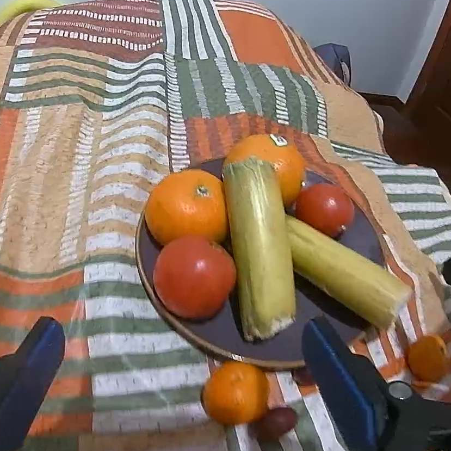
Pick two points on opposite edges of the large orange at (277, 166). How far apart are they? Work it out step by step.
Physical size ≈ 5.9 cm
Edge pixels: (240, 141), (302, 183)
Size in pixels = √((302 − 240)² + (183 − 141)²) = 75 px
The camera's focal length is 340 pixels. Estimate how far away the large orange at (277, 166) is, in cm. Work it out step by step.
Depth = focal length × physical size ÷ size in pixels = 340 × 5.9 ÷ 75 = 26.7 cm
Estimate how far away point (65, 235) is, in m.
0.243
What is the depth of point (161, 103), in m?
0.336
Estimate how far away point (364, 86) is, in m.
1.654
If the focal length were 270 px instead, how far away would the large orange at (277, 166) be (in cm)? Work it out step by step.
Depth = focal length × physical size ÷ size in pixels = 270 × 5.9 ÷ 75 = 21.2 cm
